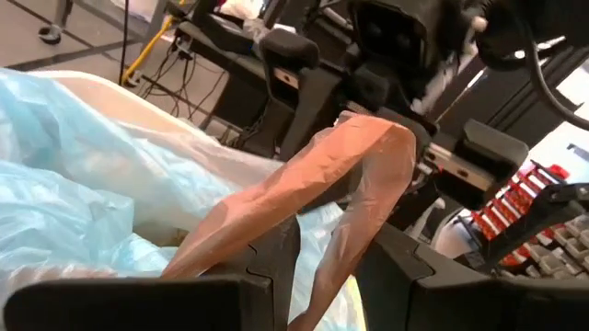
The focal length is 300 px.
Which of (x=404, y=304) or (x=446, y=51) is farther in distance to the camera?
(x=446, y=51)

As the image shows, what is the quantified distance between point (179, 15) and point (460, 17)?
93.3 centimetres

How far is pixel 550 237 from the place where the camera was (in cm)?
317.7

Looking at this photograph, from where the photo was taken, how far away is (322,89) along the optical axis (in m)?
0.19

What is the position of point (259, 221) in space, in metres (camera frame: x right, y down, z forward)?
(-0.009, 0.012, 0.070)

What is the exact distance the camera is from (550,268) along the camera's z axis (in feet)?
10.17

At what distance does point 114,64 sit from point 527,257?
447.9 centimetres

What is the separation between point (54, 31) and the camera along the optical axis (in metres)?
2.09

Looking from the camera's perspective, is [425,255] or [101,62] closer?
[425,255]

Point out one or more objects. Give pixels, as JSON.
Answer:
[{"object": "bag film", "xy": [304, 197]}]

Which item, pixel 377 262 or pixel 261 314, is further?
pixel 377 262

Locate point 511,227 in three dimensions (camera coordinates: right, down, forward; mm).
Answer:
(485, 134, 668)

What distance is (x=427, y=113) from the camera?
0.624 ft

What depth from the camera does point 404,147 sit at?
7.8 cm

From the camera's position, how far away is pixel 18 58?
6.009ft

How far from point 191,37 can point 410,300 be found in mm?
922

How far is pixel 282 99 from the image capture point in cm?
24.6

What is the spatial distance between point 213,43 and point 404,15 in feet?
2.58
